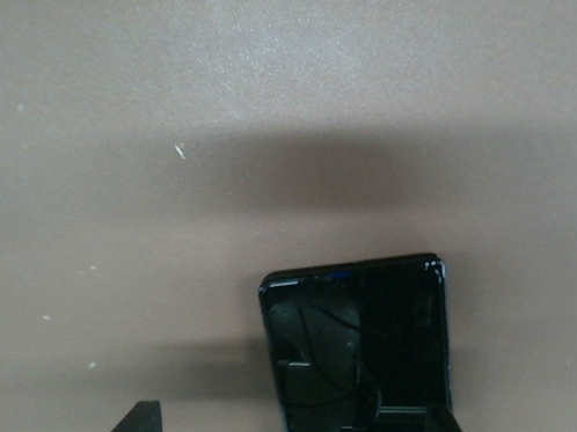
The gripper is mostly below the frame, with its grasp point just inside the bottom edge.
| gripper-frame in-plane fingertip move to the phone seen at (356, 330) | Right by 2.2 cm, up by 2.8 cm. |
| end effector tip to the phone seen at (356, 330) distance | 3.8 cm. |
